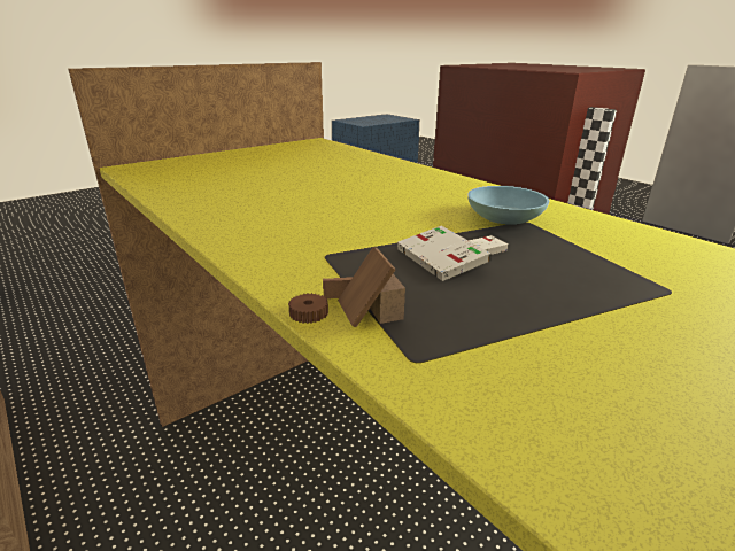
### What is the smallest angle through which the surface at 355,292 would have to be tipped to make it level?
About 56°.

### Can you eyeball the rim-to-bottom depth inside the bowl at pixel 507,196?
About 35 mm.

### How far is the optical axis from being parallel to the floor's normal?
About 63°.

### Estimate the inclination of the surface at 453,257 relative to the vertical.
About 81°.

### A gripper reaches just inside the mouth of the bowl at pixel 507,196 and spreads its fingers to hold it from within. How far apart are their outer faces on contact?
About 146 mm.

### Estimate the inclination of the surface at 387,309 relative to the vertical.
About 0°.

